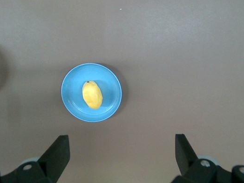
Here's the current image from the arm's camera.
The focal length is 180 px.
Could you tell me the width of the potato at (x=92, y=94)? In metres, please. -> 0.06 metres
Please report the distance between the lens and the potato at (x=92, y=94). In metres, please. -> 0.54 metres
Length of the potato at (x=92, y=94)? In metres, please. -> 0.09 metres
